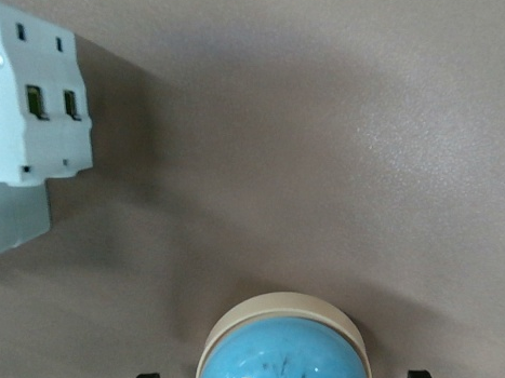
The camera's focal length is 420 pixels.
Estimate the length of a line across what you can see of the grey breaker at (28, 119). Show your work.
Real span ≈ 6.7 cm
Opposite edges: (28, 14), (28, 241)
Span in pixels = 241 − 14 = 227 px
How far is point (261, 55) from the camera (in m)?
0.131
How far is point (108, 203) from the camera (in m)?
0.142
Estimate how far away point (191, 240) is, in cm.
14.6
